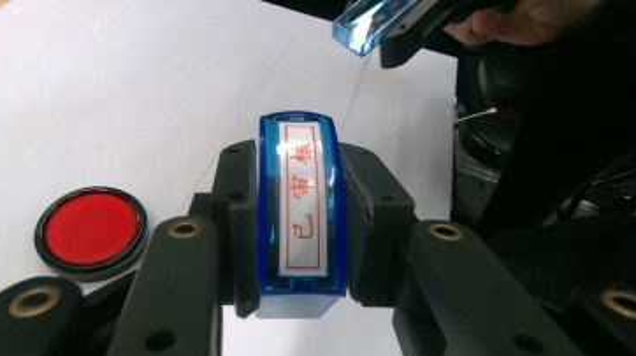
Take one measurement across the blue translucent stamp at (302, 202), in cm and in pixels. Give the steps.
Real size ~ 6.0 cm
Edges: (301, 316), (303, 113)
Apparent size = sqrt((303 - 301)**2 + (316 - 113)**2) = 203 px
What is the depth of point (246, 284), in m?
0.093
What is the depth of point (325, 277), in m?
0.099
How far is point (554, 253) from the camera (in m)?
0.303
